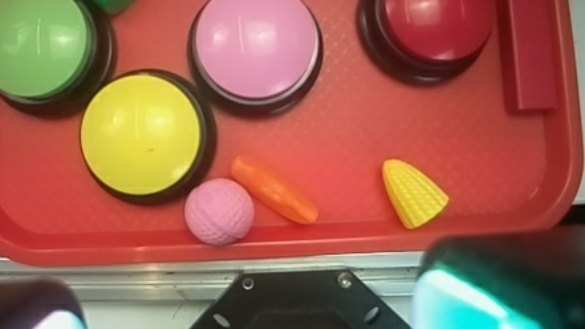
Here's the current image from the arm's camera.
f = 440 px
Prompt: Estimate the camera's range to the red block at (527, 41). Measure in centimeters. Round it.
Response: 28

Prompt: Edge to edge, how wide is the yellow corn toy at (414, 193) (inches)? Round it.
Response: 1

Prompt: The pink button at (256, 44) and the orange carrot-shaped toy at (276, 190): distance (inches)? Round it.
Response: 3

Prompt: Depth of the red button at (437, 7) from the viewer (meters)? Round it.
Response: 0.26

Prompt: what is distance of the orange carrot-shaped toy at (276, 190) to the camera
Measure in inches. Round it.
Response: 10

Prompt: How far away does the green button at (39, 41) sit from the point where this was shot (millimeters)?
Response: 250

